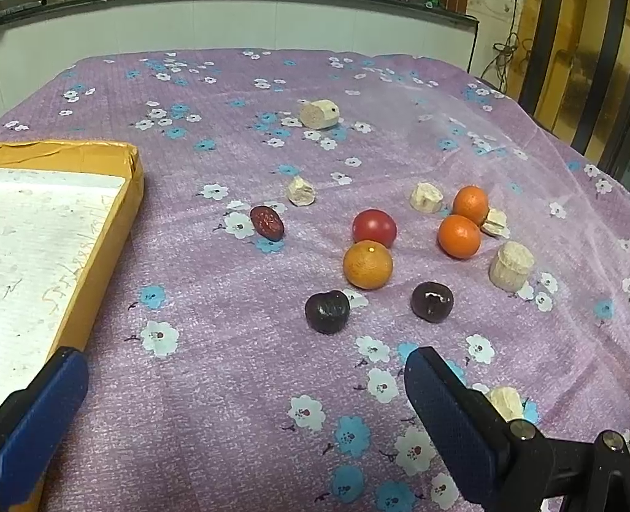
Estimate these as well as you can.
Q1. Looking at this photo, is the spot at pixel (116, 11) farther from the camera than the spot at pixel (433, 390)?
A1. Yep

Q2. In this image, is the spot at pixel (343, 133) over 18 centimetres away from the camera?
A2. Yep

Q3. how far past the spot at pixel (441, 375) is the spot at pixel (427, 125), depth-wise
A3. Approximately 34.4 centimetres

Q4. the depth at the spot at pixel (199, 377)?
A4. Approximately 18.0 centimetres

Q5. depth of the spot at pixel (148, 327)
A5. Approximately 19.5 centimetres

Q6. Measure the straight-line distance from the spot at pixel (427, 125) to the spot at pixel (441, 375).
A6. Approximately 40.8 centimetres

